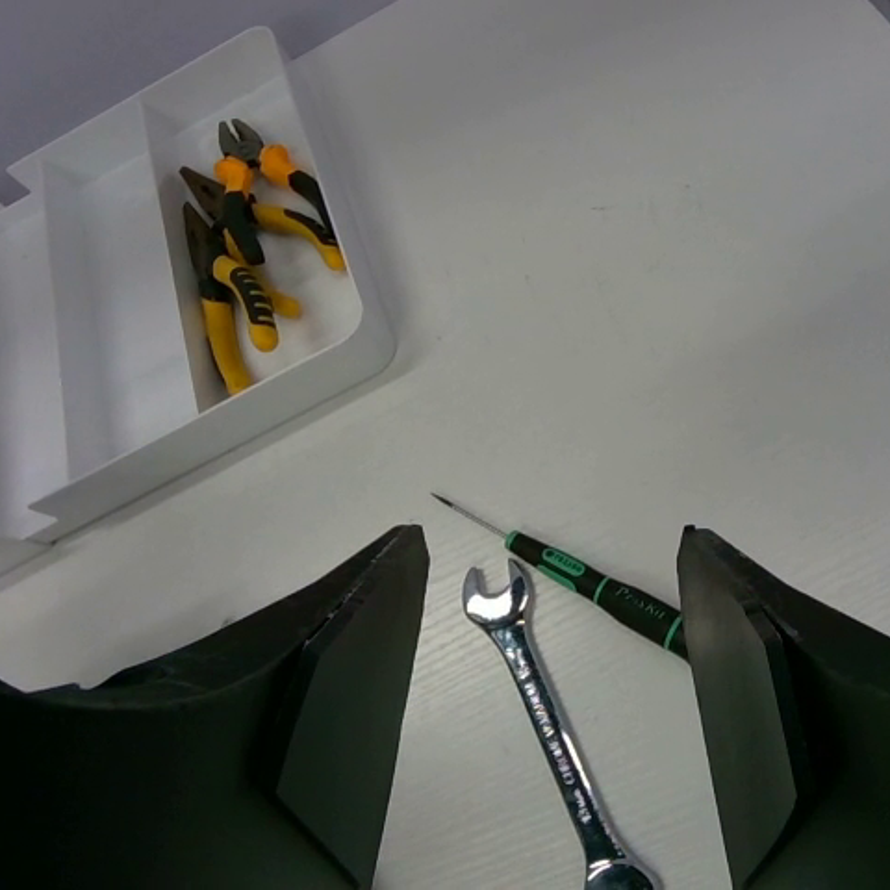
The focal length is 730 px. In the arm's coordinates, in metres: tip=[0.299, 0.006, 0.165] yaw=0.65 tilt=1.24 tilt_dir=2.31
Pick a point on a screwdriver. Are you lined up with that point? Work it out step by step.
Screwdriver: at (642, 612)
Spot straight below the gripper: (661, 633)
Error right in the image ≈ -0.007 m
Error up in the image ≈ 0.009 m
Image right, in the arm's axes = (cos(yaw), sin(yaw)) = (cos(0.65), sin(0.65)) = (0.796, 0.605)
Image up, in the arm's axes = (-sin(yaw), cos(yaw)) = (-0.605, 0.796)
Move = error right · image right + error up · image up = -0.007 · (0.796, 0.605) + 0.009 · (-0.605, 0.796) = (-0.011, 0.003) m
Goal = tip + move = (0.299, 0.006) + (-0.011, 0.003) = (0.288, 0.009) m
Length of the move = √((-0.011)² + 0.003²) = 0.011 m
Lined up (within 0.02 m)? 0.011 < 0.02, so yes
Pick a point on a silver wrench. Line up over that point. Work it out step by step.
Silver wrench: at (499, 612)
Spot straight below the gripper: (661, 633)
Error right in the image ≈ -0.071 m
Error up in the image ≈ 0.012 m
Image right, in the arm's axes = (cos(yaw), sin(yaw)) = (cos(0.65), sin(0.65)) = (0.796, 0.605)
Image up, in the arm's axes = (-sin(yaw), cos(yaw)) = (-0.605, 0.796)
Move = error right · image right + error up · image up = -0.071 · (0.796, 0.605) + 0.012 · (-0.605, 0.796) = (-0.064, -0.033) m
Goal = tip + move = (0.299, 0.006) + (-0.064, -0.033) = (0.235, -0.027) m
Length of the move = √((-0.064)² + (-0.033)²) = 0.072 m
Lined up before moving (within 0.02 m)? 0.072 ≥ 0.02, so no
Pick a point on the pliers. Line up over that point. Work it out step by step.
Pliers: at (243, 149)
Spot straight below the gripper: (661, 633)
Error right in the image ≈ -0.243 m
Error up in the image ≈ 0.304 m
Image right, in the arm's axes = (cos(yaw), sin(yaw)) = (cos(0.65), sin(0.65)) = (0.796, 0.605)
Image up, in the arm's axes = (-sin(yaw), cos(yaw)) = (-0.605, 0.796)
Move = error right · image right + error up · image up = -0.243 · (0.796, 0.605) + 0.304 · (-0.605, 0.796) = (-0.377, 0.095) m
Goal = tip + move = (0.299, 0.006) + (-0.377, 0.095) = (-0.078, 0.101) m
Length of the move = √((-0.377)² + 0.095²) = 0.389 m
Lined up before moving (within 0.02 m)? 0.389 ≥ 0.02, so no
